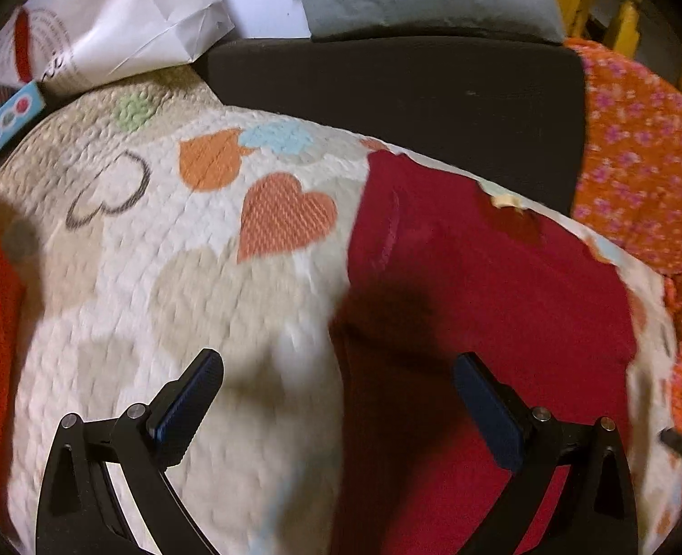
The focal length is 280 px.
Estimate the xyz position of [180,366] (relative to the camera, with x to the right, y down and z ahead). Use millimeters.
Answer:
(-106, 59, 157)

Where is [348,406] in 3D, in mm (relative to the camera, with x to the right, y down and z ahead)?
(5, 83, 166)

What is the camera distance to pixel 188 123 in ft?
0.951

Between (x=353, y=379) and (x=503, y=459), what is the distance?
0.379ft

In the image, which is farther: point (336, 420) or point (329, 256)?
point (329, 256)

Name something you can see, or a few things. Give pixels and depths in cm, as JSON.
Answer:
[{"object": "black cushion", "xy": [387, 78], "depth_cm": 29.3}, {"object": "dark red small garment", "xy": [468, 309], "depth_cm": 20.3}]

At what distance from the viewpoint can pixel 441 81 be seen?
10.90 inches

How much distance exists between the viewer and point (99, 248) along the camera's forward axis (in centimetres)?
18.0

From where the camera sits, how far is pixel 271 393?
0.539 feet

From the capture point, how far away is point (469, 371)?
0.318 feet

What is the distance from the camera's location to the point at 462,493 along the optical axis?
0.439 ft

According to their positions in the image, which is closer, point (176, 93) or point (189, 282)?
point (189, 282)

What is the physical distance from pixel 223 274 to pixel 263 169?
120 millimetres

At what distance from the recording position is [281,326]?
18.7cm

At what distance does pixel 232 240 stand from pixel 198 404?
0.154 m

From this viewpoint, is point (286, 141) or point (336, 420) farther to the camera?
point (286, 141)

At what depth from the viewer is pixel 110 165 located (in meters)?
0.229

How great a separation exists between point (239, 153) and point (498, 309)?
0.295 meters
